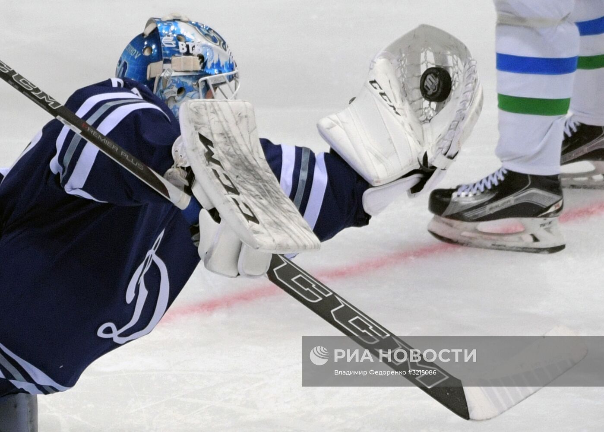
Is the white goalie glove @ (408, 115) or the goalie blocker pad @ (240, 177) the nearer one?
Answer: the goalie blocker pad
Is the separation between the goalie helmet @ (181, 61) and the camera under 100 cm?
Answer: no
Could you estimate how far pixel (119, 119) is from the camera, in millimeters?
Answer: 2621 mm
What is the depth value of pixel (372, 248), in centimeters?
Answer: 447.3 cm
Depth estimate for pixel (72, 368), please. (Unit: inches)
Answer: 117.3 in
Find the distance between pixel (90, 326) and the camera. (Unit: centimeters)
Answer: 295.4 cm
